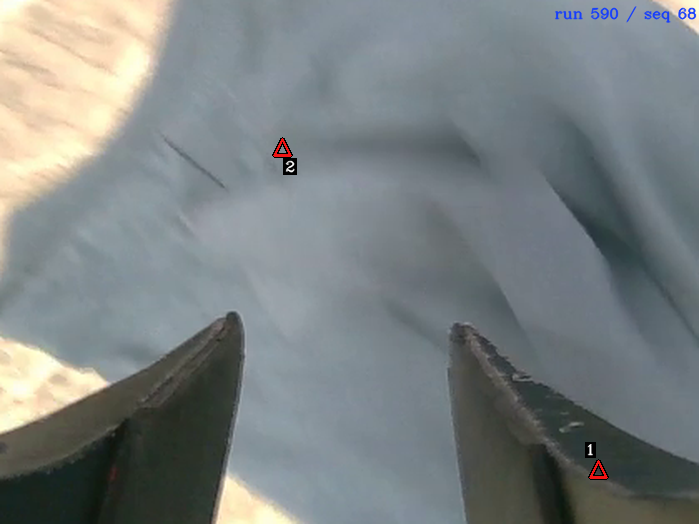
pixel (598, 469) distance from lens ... 68 millimeters
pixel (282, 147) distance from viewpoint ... 241 millimeters
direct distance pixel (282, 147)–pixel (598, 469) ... 192 millimeters
